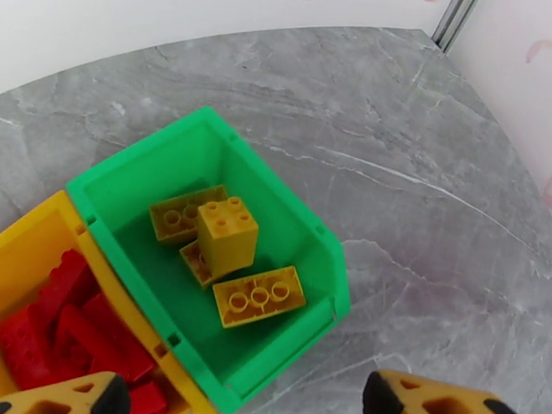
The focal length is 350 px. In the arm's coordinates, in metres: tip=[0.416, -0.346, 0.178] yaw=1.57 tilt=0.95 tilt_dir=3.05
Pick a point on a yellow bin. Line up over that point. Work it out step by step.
Yellow bin: at (3, 270)
Going straight down, the gripper lands at: (224, 385)
Error right in the picture ≈ -0.162 m
Error up in the picture ≈ 0.061 m
Picture right, in the arm's axes = (cos(yaw), sin(yaw)) = (cos(1.57), sin(1.57)) = (0.001, 1.000)
Picture up, in the arm's axes = (-sin(yaw), cos(yaw)) = (-1.000, 0.001)
Move = error right × picture right + error up × picture up = -0.162 × (0.001, 1.000) + 0.061 × (-1.000, 0.001) = (-0.061, -0.162) m
Target = tip + move = (0.416, -0.346) + (-0.061, -0.162) = (0.355, -0.508) m
Distance to move = √((-0.061)² + (-0.162)²) = 0.173 m
Lined up before the move (within 0.02 m)? 0.173 ≥ 0.02, so no
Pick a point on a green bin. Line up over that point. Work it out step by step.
Green bin: at (176, 155)
Going straight down, the gripper lands at: (224, 385)
Error right in the picture ≈ -0.040 m
Error up in the picture ≈ 0.160 m
Picture right, in the arm's axes = (cos(yaw), sin(yaw)) = (cos(1.57), sin(1.57)) = (0.001, 1.000)
Picture up, in the arm's axes = (-sin(yaw), cos(yaw)) = (-1.000, 0.001)
Move = error right × picture right + error up × picture up = -0.040 × (0.001, 1.000) + 0.160 × (-1.000, 0.001) = (-0.160, -0.040) m
Target = tip + move = (0.416, -0.346) + (-0.160, -0.040) = (0.256, -0.386) m
Distance to move = √((-0.160)² + (-0.040)²) = 0.165 m
Lined up before the move (within 0.02 m)? 0.165 ≥ 0.02, so no
